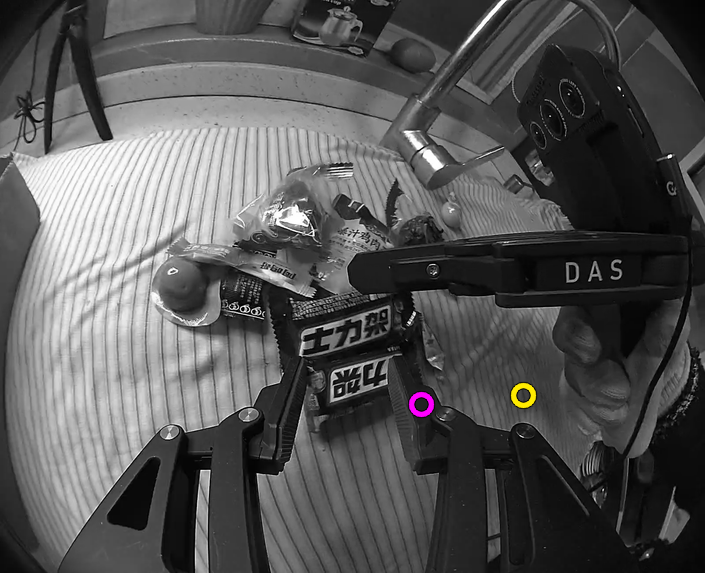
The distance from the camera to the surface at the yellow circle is 203 millimetres.
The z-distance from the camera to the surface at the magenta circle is 83 millimetres.
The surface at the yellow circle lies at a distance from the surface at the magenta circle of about 194 millimetres.
